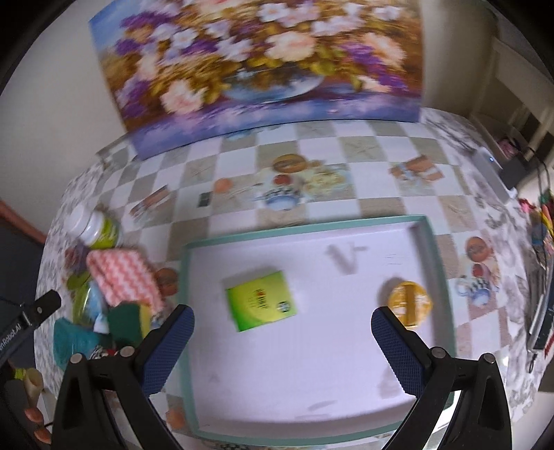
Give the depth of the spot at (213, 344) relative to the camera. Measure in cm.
It's roughly 21.7 cm from the lens.

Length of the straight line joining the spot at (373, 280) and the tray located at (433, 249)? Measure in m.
About 0.083 m.

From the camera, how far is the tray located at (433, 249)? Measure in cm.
I'd estimate 20.2 cm.

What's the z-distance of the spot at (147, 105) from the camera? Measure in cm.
Somewhere near 27.9 cm.

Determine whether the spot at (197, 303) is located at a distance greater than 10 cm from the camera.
Yes

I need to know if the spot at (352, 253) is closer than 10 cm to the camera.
No

